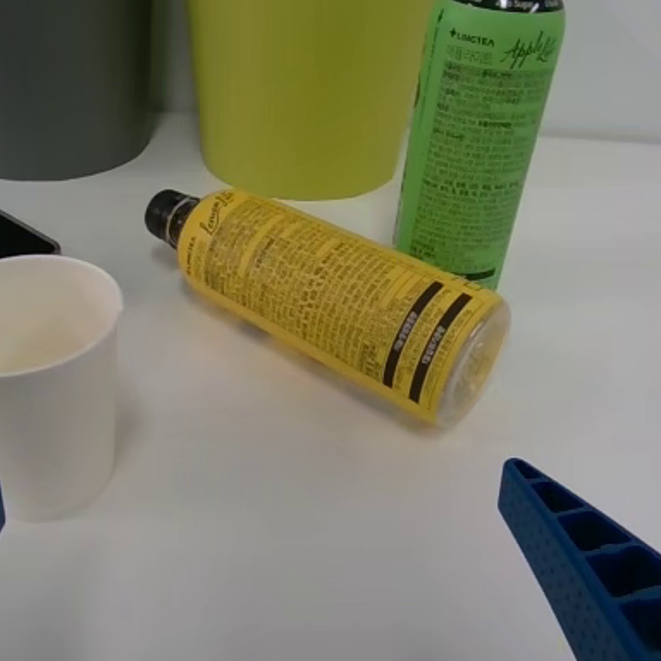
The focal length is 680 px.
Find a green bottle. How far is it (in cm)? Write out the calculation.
Pixel: (491, 50)
Opposite edges: (422, 61), (545, 94)
Span in pixels = sqrt((545 - 422)^2 + (94 - 61)^2) = 127 px
Physical span ≈ 5.9 cm
Distance from the camera = focal length * physical span / span in pixels = 680 * 5.9 / 127 = 31.6 cm
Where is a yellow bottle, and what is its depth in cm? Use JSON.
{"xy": [431, 345], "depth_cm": 27.4}
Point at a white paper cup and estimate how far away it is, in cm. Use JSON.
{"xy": [31, 417], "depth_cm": 22.1}
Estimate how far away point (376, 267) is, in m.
0.298
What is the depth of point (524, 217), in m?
0.484
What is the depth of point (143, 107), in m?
0.546
